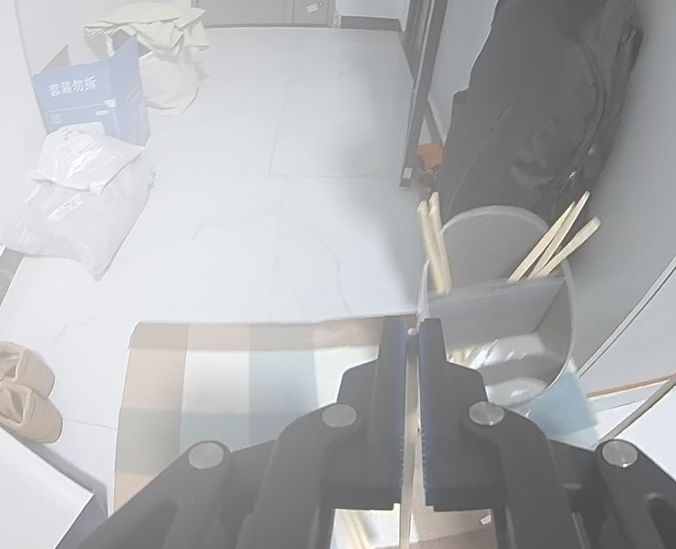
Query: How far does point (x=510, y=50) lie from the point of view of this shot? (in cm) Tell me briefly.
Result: About 43.8 cm.
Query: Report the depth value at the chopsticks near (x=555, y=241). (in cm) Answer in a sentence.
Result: The depth is 26.7 cm.
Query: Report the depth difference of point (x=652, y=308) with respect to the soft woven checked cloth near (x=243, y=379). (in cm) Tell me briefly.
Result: by 5.9 cm
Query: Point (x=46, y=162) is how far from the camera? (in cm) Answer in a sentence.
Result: The depth is 94.6 cm.
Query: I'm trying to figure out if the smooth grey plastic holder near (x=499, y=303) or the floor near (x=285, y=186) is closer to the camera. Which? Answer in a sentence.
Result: The smooth grey plastic holder is nearer the lens.
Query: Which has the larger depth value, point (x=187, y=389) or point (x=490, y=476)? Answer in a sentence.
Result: I think point (x=187, y=389).
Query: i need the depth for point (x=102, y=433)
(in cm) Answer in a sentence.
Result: The depth is 69.8 cm.
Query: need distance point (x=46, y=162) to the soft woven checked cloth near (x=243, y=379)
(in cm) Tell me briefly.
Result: Straight line: 100.4 cm.
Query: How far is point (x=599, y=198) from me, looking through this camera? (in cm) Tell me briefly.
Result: About 48.9 cm from the camera.
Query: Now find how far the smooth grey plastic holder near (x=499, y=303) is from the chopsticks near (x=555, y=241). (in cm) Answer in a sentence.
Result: It's about 5.9 cm.
